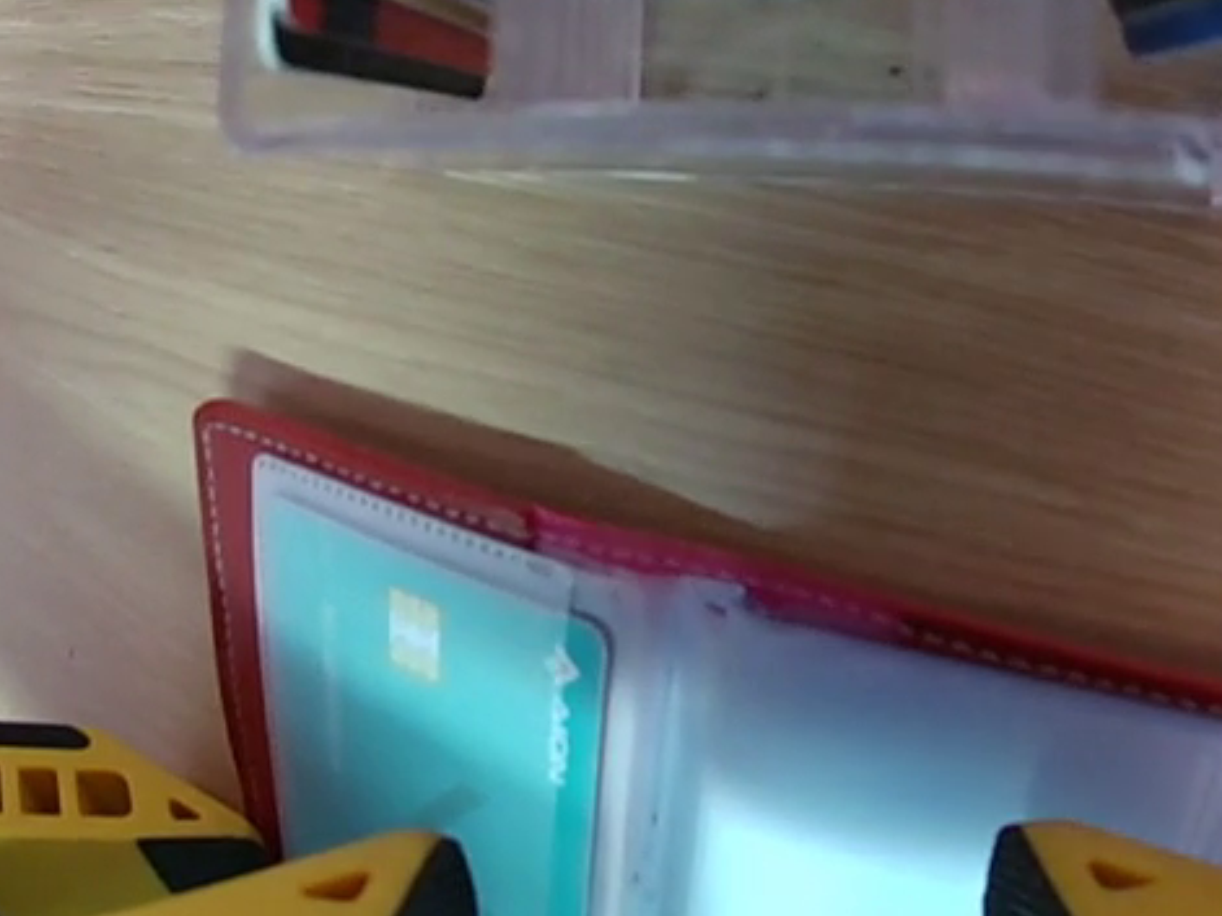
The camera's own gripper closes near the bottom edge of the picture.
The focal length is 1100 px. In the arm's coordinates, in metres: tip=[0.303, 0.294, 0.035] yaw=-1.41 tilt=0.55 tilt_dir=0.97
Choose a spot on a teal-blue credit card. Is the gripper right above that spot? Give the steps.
Teal-blue credit card: pixel (437, 699)
Going straight down, the gripper lands at: (821, 773)
Gap right in the image ≈ -0.052 m
Gap up in the image ≈ -0.001 m
Image right, in the arm's axes = (cos(yaw), sin(yaw)) = (cos(-1.41), sin(-1.41)) = (0.160, -0.987)
Image up, in the arm's axes = (-sin(yaw), cos(yaw)) = (0.987, 0.160)
Move = gap right * image right + gap up * image up = -0.052 * (0.160, -0.987) + (-0.001) * (0.987, 0.160) = (-0.009, 0.051) m
New position = tip + move = (0.303, 0.294) + (-0.009, 0.051) = (0.294, 0.345) m
Length of the move = sqrt((-0.009)^2 + 0.051^2) = 0.052 m
Lined up (within 0.02 m)? 0.052 >= 0.02, so no
